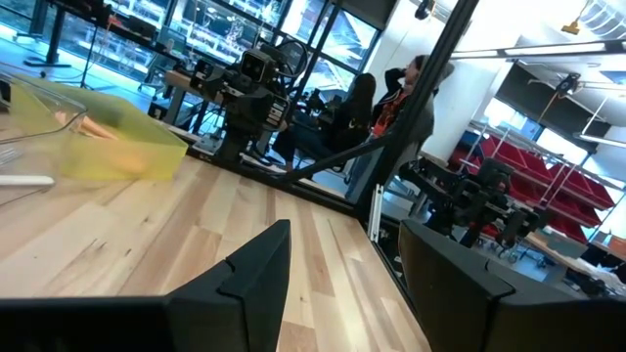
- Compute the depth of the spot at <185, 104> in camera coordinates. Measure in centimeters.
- 217 cm
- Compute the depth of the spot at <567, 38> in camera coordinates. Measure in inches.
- 128 in
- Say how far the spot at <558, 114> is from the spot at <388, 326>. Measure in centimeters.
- 518 cm
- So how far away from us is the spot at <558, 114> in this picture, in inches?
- 171 in
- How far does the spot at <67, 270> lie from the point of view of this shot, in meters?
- 0.30 m
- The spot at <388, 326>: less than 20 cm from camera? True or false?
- false
